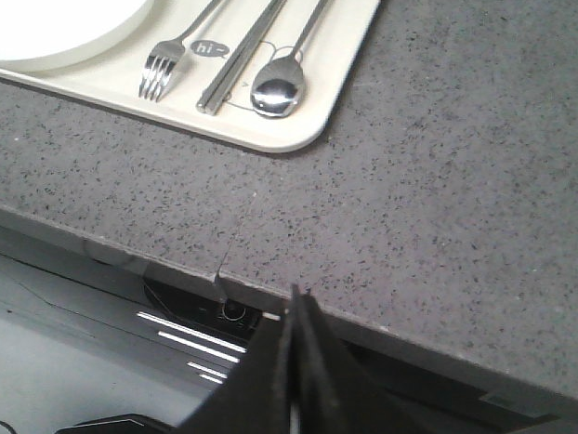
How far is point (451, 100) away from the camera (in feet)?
1.050

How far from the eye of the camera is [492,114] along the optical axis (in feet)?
1.024

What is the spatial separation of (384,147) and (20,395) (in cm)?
114.2

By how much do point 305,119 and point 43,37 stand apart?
0.227m

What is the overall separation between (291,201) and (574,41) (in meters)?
0.252

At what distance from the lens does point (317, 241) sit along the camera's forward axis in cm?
27.0

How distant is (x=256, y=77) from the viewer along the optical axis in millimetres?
325

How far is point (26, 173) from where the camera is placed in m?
0.304

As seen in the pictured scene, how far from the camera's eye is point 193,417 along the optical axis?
0.068 metres

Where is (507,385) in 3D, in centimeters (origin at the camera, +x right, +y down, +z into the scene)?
(11.1, 8.6, 23.8)

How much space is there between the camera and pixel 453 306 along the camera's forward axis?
0.246m

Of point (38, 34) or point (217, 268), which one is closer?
point (217, 268)

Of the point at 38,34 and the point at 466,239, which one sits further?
the point at 38,34

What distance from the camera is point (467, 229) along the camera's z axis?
26.9cm

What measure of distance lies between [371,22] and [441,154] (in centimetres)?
13.8

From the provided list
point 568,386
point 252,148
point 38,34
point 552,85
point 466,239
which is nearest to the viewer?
point 568,386

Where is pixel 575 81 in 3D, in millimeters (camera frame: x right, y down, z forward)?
(201, -95, 324)

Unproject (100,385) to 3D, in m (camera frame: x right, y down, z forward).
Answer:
(-0.440, 0.393, 1.083)

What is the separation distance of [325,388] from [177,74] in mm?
312

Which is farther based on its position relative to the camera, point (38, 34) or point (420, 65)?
point (38, 34)

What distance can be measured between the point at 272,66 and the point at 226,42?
58 mm

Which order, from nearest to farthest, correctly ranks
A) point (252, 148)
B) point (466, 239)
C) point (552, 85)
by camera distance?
point (466, 239), point (252, 148), point (552, 85)

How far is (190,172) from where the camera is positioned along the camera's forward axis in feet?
0.983
